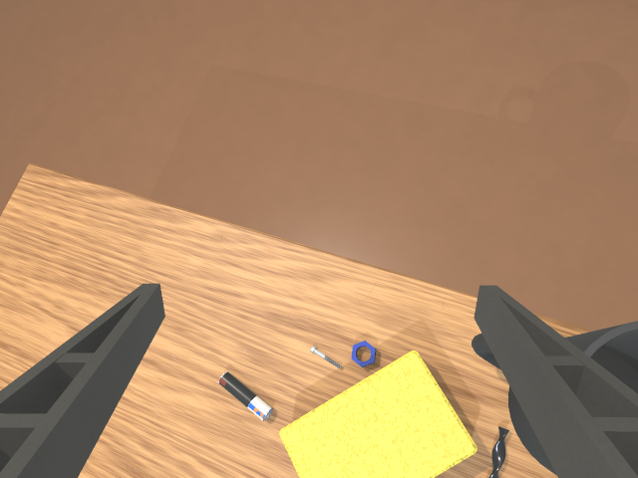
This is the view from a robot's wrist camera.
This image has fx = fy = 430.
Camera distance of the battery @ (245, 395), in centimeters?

approx. 31.0 centimeters

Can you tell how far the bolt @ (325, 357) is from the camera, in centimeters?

approx. 31.3 centimeters

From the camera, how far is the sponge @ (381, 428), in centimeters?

approx. 26.7 centimeters

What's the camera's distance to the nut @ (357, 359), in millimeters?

approx. 304 millimeters

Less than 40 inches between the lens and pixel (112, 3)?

nope

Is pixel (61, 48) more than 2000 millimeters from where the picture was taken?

nope

